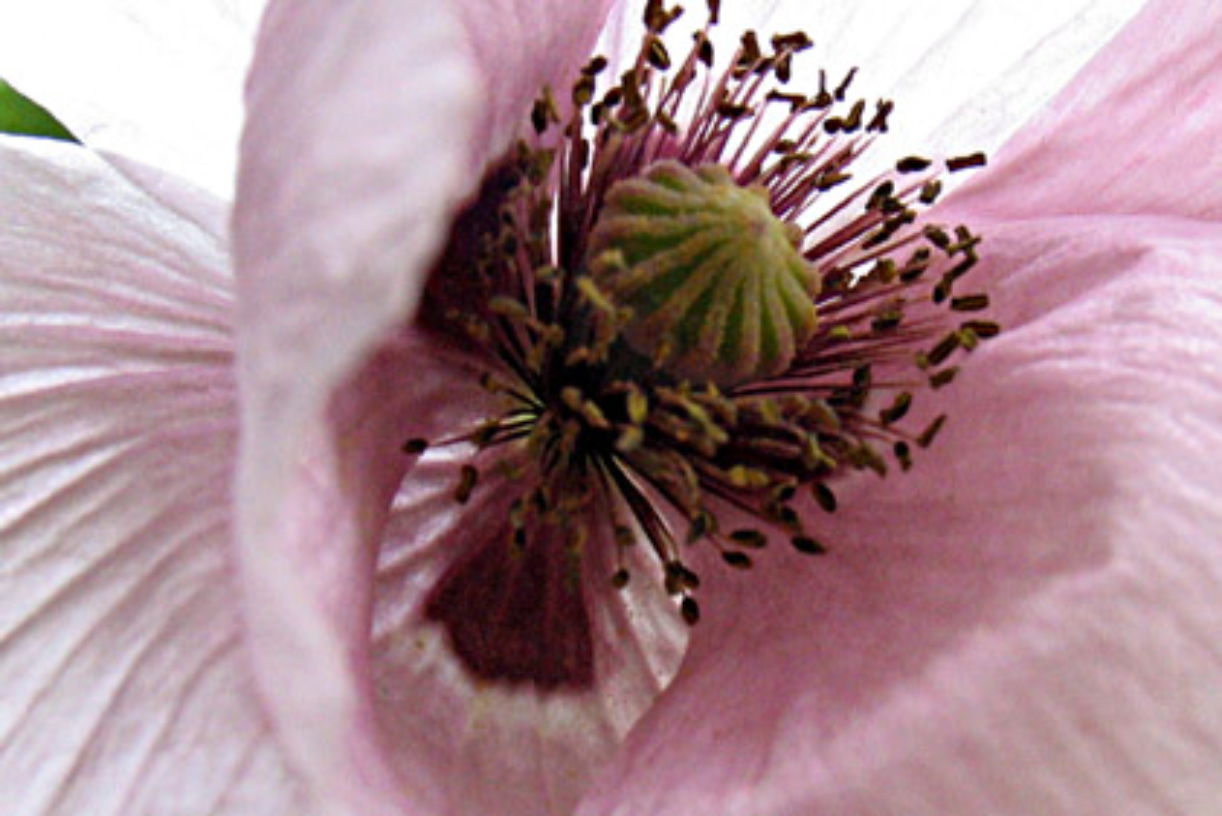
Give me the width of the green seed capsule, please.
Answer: 1.2 centimetres
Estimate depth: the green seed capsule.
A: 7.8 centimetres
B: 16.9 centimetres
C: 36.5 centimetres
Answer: B
